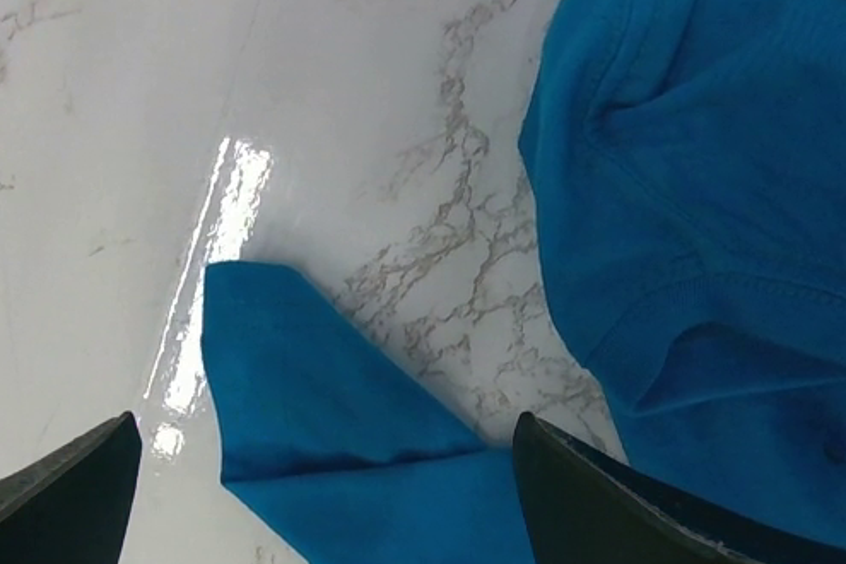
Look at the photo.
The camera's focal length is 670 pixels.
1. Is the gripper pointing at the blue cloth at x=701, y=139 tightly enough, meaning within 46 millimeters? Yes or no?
no
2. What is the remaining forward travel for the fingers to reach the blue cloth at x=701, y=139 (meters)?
0.050
